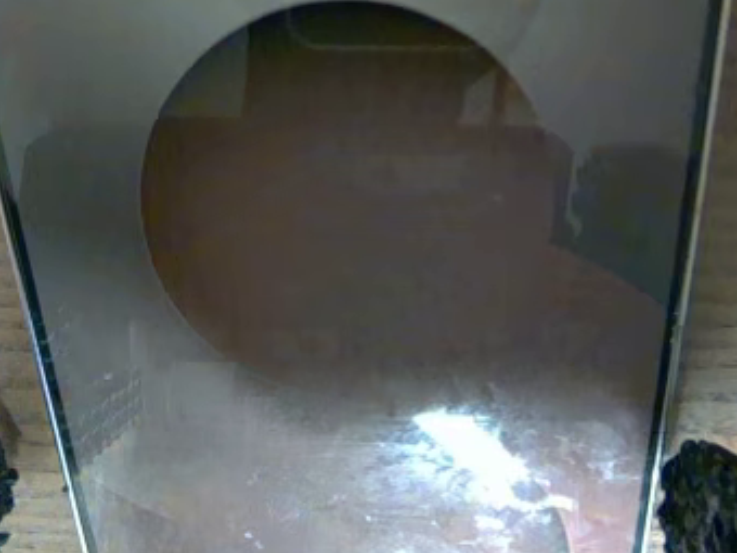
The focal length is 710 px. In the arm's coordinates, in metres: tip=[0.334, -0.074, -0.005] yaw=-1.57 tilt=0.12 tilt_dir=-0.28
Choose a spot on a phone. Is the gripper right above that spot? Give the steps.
Phone: at (343, 57)
Spot straight below the gripper: (329, 473)
Offset right in the picture ≈ 0.001 m
Offset up in the picture ≈ 0.056 m
Picture right, in the arm's axes = (cos(yaw), sin(yaw)) = (cos(-1.57), sin(-1.57)) = (0.001, -1.000)
Picture up, in the arm's axes = (-sin(yaw), cos(yaw)) = (1.000, 0.001)
Move = offset right × picture right + offset up × picture up = 0.001 × (0.001, -1.000) + 0.056 × (1.000, 0.001) = (0.056, -0.001) m
Goal = tip + move = (0.334, -0.074) + (0.056, -0.001) = (0.390, -0.075) m
Length of the move = √(0.056² + (-0.001)²) = 0.056 m
Lined up (within 0.02 m)? 0.056 ≥ 0.02, so no
